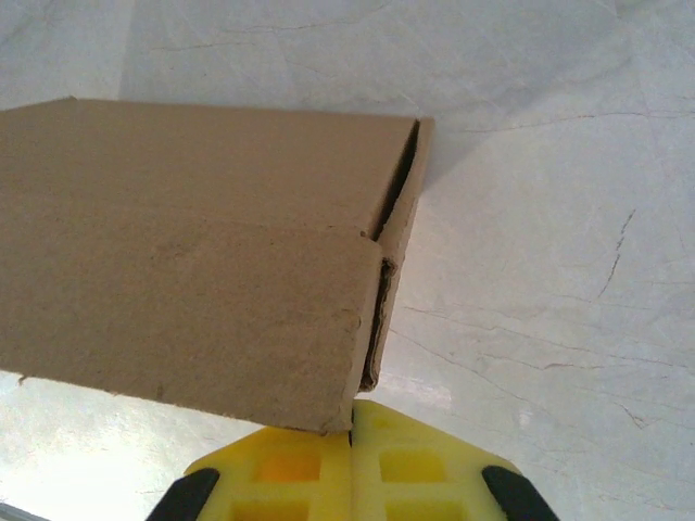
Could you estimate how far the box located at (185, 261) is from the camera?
9.0 cm, roughly.
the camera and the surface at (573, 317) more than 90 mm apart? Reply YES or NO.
YES
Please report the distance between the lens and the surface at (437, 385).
Around 24.7 cm.
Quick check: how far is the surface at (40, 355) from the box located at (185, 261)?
It comes to 3.3 cm.
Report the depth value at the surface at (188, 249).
About 9.3 cm from the camera.
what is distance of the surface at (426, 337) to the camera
About 24.1 cm.
